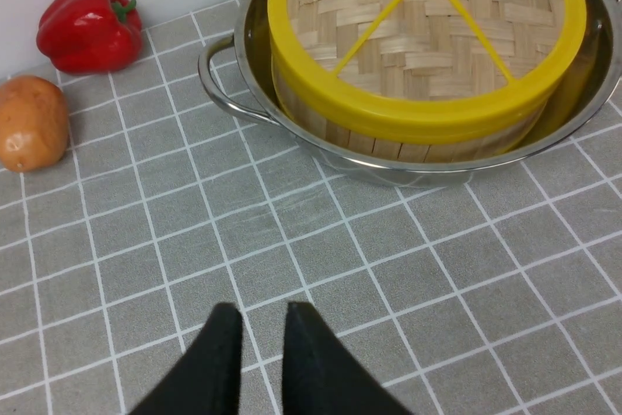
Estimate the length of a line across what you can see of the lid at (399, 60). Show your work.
True size ≈ 19.1 cm
Edges: (279, 60), (572, 60)
Apparent size = 572 - 279 = 293 px
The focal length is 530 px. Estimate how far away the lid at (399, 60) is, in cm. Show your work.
Distance = focal length · true size / apparent size = 530 · 19.1 / 293 = 34.5 cm
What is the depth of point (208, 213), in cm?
41.2
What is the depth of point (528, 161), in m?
0.406
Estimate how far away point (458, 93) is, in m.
0.343
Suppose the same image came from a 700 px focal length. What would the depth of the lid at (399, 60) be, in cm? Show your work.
Distance = focal length · true size / apparent size = 700 · 19.1 / 293 = 45.6 cm
